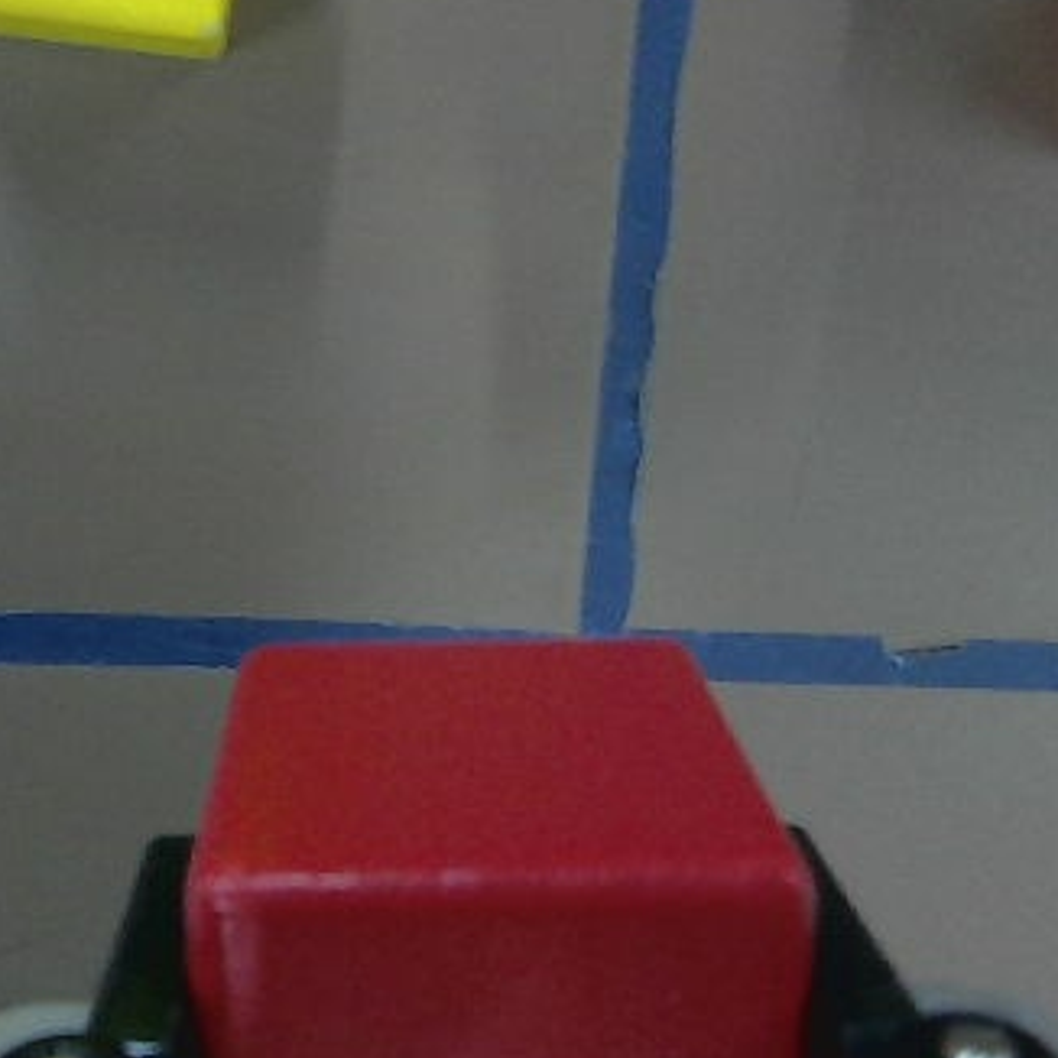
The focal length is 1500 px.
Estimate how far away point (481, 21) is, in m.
0.266
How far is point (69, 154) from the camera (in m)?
0.264
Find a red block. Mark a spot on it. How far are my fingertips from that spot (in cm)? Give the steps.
Where the fingertips would meet: at (469, 912), depth ≈ 16.0 cm
Red block: at (498, 894), depth ≈ 12.2 cm
Ahead = object depth - fingertip depth = 12.2 - 16.0 = -3.8 cm
Right of the fingertips ≈ -0.1 cm
Down from the fingertips ≈ -1.5 cm
Straight-line distance = √(ahead² + right² + down²) = √((-3.8)² + (-0.1)² + (-1.5)²) = 4.1 cm
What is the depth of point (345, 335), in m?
0.271
